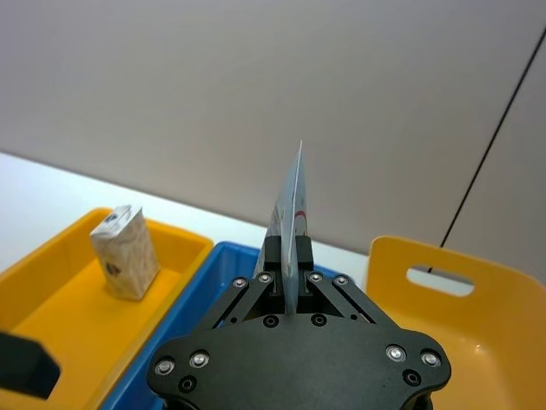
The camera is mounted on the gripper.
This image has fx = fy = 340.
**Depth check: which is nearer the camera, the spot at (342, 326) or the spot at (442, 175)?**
The spot at (342, 326).

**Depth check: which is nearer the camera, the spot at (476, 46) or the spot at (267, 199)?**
The spot at (476, 46).

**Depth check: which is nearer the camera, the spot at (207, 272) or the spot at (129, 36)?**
The spot at (207, 272).

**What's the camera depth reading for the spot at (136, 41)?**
51.0 centimetres.

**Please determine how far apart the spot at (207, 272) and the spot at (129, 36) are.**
37.9 centimetres.

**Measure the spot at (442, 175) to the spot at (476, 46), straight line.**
17.1 centimetres.

